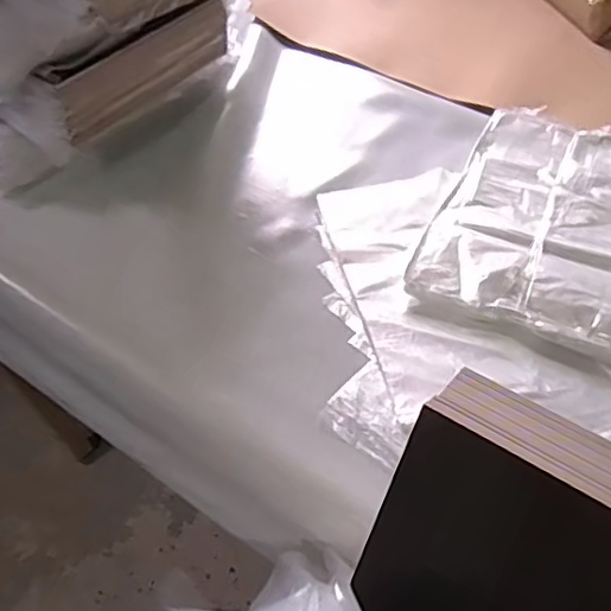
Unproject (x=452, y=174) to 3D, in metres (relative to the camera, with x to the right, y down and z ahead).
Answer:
(0.166, -0.146, 0.758)

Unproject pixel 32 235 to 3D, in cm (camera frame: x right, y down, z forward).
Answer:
(-29.8, -7.5, 73.8)

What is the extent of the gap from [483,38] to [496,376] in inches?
22.05

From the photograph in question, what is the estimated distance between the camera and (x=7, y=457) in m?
1.377

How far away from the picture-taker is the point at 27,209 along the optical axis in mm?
746

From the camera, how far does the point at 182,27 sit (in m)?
0.772

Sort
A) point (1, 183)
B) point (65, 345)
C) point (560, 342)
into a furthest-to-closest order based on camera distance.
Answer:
1. point (1, 183)
2. point (65, 345)
3. point (560, 342)

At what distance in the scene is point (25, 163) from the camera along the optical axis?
2.409 feet

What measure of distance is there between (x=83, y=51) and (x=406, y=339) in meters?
0.423

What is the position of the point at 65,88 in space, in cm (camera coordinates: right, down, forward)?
(-23.9, -21.5, 68.3)

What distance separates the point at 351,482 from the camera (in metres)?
0.523

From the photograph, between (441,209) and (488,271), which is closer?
(488,271)

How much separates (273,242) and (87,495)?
87.4 cm

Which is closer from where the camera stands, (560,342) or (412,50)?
(560,342)

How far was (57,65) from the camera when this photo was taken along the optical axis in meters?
0.674

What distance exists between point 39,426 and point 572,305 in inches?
45.94

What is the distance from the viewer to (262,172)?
0.771 metres

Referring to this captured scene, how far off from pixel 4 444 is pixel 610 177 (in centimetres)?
124.7

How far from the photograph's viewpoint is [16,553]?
1.269 metres

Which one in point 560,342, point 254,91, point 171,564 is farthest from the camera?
point 171,564

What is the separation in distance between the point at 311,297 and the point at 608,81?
53.7cm

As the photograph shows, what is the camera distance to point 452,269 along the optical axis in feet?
2.127

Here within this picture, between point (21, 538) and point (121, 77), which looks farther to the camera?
point (21, 538)
